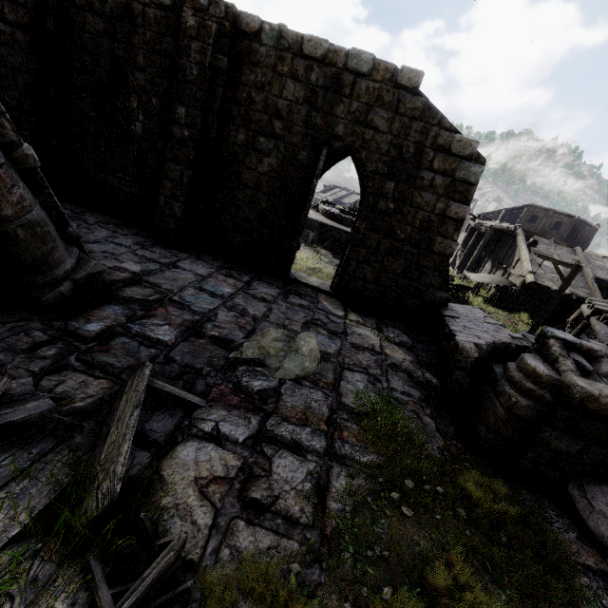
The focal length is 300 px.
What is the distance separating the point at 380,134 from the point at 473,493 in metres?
7.76

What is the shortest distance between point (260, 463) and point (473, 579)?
7.86ft

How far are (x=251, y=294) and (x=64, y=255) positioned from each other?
3872 mm

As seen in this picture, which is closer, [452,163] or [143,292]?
[143,292]

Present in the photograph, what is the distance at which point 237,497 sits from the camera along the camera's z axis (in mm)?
3244

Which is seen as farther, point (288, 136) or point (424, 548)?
point (288, 136)

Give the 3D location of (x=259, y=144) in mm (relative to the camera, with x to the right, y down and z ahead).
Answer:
(-1212, -4367, 8344)

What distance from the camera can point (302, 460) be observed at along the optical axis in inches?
153

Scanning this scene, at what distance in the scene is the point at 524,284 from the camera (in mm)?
22281

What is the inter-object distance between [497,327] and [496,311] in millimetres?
17060

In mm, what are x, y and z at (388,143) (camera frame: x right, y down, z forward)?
(2149, -4091, 7770)

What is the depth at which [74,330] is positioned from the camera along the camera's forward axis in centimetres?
469

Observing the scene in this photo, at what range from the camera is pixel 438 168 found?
25.5 feet

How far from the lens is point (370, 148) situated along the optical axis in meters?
7.88

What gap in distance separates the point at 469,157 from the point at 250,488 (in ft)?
27.7

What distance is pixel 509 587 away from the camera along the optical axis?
3129mm

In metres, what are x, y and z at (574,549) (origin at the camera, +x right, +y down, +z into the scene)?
(3.50, 3.18, 3.93)

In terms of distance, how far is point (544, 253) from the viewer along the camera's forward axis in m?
24.1

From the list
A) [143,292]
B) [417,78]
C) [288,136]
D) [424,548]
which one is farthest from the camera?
[288,136]

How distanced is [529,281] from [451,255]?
1775cm

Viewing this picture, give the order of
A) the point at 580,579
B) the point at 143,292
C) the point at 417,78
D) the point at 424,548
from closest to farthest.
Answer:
1. the point at 424,548
2. the point at 580,579
3. the point at 143,292
4. the point at 417,78

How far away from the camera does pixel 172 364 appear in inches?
184

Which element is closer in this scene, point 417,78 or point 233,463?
point 233,463
